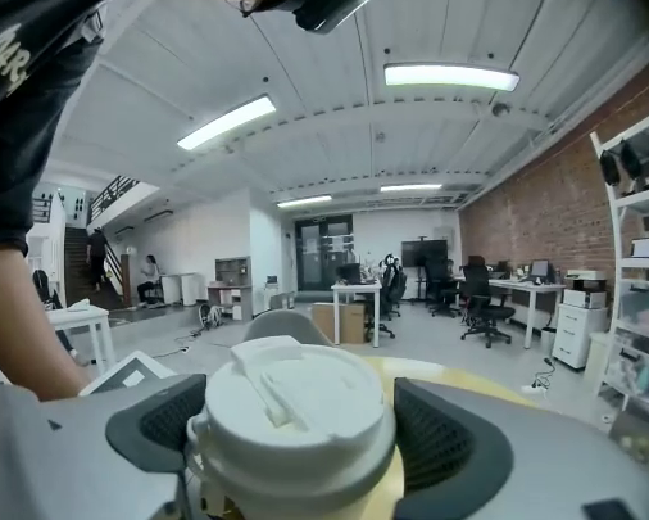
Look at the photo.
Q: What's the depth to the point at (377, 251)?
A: 5.34 m.
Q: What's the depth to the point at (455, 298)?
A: 4.24 m.
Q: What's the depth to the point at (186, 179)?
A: 2.90 m.
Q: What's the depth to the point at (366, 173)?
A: 4.02 m.
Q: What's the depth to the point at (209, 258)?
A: 4.04 m.
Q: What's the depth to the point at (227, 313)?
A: 3.61 m.
